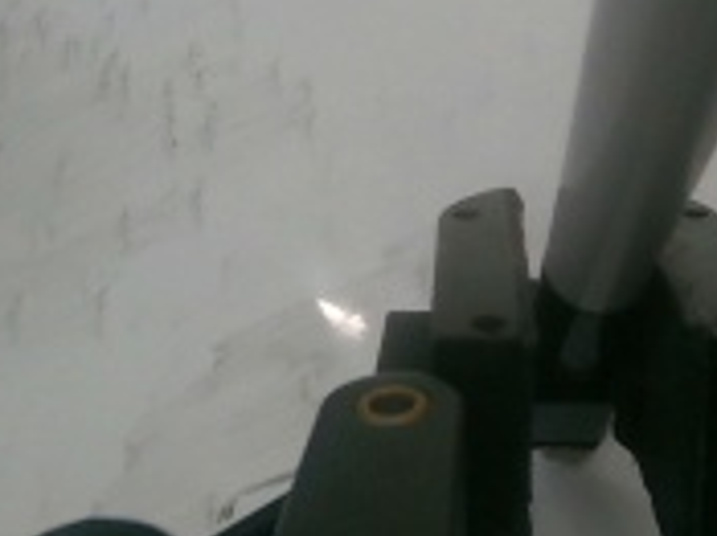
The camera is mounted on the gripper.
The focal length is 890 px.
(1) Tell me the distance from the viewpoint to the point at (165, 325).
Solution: around 157 millimetres
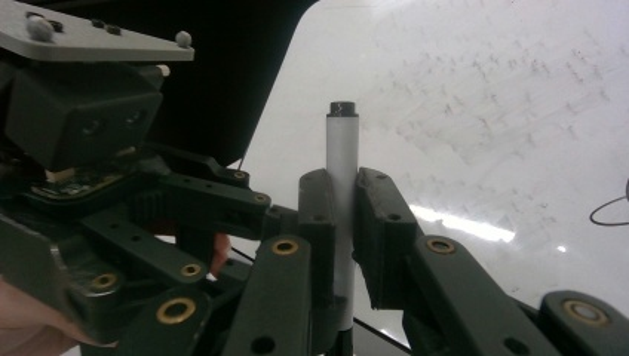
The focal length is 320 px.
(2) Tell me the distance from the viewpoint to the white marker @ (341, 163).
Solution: around 96 millimetres
